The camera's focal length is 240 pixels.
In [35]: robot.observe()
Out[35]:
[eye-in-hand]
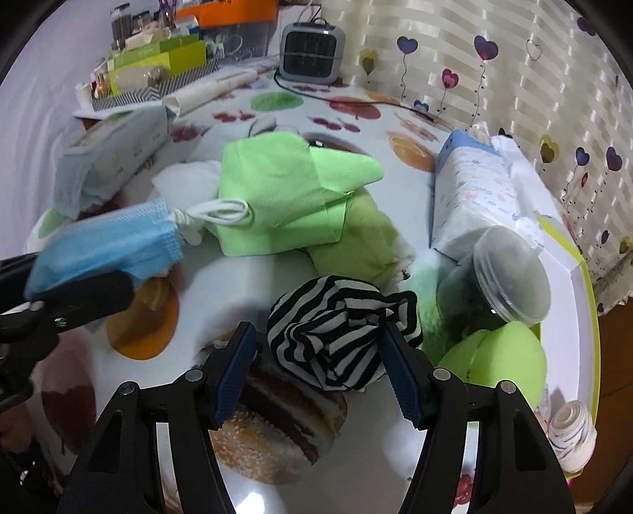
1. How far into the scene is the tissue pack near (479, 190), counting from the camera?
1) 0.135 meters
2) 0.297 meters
1) 0.135 meters
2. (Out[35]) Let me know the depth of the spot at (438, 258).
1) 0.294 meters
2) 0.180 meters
2) 0.180 meters
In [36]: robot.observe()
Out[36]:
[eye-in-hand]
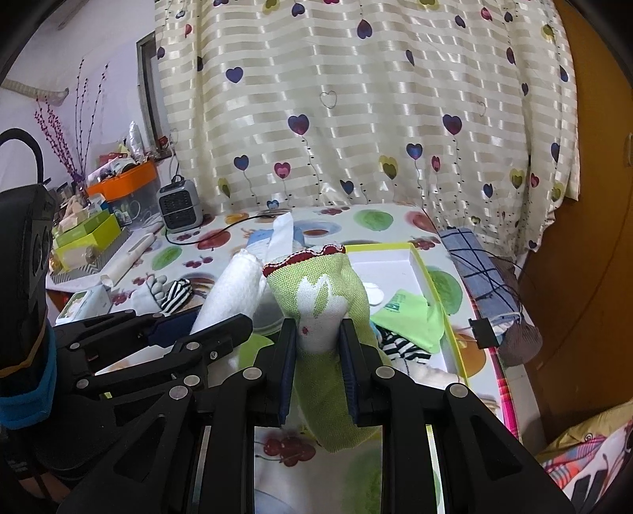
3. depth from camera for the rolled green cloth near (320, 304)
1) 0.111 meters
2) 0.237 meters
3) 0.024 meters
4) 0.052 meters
1) 0.111 meters
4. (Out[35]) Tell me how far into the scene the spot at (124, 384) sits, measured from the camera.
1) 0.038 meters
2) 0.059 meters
2) 0.059 meters
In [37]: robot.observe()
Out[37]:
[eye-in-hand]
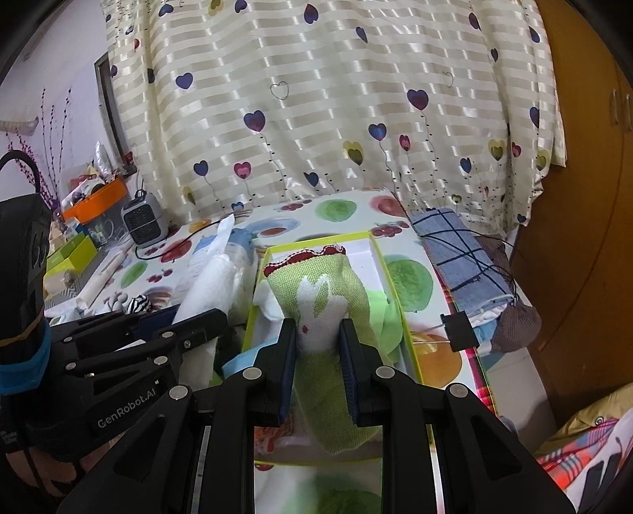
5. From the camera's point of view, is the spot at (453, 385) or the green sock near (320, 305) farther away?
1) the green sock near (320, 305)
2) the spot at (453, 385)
1) the green sock near (320, 305)
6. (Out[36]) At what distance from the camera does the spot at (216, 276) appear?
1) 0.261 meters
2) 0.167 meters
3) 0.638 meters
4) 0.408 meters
4) 0.408 meters
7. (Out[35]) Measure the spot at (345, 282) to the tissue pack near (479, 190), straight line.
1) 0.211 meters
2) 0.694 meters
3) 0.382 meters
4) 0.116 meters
4) 0.116 meters
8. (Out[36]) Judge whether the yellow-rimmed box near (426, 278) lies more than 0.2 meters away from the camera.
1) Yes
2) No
1) Yes
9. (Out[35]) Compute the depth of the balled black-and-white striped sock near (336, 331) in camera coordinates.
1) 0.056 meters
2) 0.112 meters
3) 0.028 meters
2) 0.112 meters
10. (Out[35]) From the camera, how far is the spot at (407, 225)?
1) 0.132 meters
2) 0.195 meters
2) 0.195 meters
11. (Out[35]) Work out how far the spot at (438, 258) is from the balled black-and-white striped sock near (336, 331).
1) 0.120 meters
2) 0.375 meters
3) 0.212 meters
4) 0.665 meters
1) 0.120 meters
